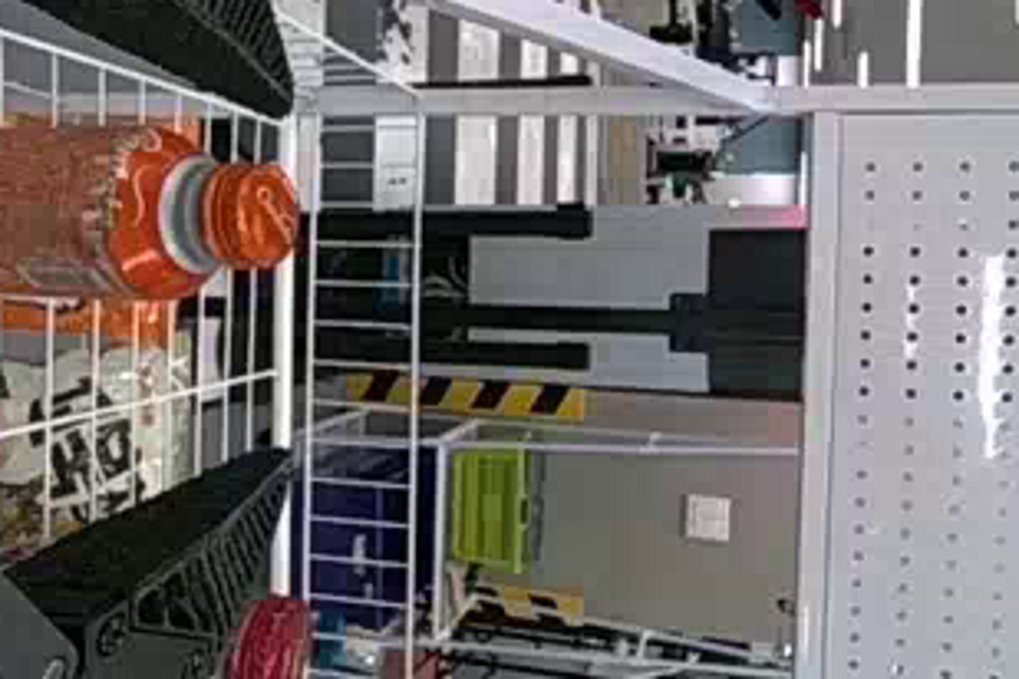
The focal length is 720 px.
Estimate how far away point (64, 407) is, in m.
0.475
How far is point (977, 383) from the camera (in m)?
0.397
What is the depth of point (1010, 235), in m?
0.393
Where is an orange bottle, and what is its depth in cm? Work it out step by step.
Pixel: (117, 215)
Edges: (136, 126), (136, 298)
Span in the image = 298 - 126 = 172 px
Actual span ≈ 6.2 cm
Depth = focal length · actual span / span in the image = 720 · 6.2 / 172 = 26.0 cm
